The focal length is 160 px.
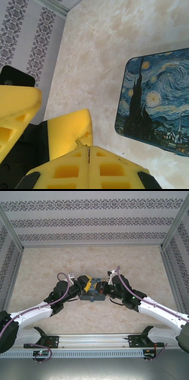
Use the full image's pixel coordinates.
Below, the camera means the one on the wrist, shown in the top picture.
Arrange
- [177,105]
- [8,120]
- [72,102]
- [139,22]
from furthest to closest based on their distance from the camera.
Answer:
[72,102], [139,22], [177,105], [8,120]

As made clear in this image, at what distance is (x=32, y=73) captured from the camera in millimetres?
688

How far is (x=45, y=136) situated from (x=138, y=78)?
0.529 feet

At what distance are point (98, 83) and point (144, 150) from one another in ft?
0.711

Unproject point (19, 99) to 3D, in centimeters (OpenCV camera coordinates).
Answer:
(-4.4, 0.3, 8.9)

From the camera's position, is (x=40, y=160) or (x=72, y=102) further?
(x=72, y=102)

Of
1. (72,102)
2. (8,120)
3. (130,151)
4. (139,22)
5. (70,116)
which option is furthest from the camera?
(72,102)

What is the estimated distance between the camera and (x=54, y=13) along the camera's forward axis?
755mm

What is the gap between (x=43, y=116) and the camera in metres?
0.707

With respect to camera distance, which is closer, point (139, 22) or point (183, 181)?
point (183, 181)

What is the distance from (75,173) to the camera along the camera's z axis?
0.070 metres

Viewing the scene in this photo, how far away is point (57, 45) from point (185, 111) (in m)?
0.700

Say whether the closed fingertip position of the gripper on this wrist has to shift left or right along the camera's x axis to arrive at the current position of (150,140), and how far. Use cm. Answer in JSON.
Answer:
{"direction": "right", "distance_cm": 7.6}

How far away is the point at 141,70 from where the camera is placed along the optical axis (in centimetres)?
24.2

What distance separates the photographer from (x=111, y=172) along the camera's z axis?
7.3 cm

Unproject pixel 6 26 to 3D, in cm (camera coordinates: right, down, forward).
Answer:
(-36.1, -27.7, 61.9)

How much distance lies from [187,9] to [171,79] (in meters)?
0.177

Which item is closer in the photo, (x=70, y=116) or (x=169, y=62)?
(x=70, y=116)

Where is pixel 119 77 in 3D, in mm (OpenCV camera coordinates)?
(60, -41, 378)

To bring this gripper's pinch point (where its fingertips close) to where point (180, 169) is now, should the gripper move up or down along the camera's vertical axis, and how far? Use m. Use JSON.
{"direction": "down", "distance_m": 0.078}

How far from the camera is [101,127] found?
1.260 ft

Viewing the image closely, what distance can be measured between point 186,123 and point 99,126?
23.5 cm

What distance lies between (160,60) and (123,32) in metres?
0.216

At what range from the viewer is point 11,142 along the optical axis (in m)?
0.092

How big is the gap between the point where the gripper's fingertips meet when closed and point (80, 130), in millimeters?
32

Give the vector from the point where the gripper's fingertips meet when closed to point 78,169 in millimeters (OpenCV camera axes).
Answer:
(-4, -3, -26)

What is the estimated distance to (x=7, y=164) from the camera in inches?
5.05
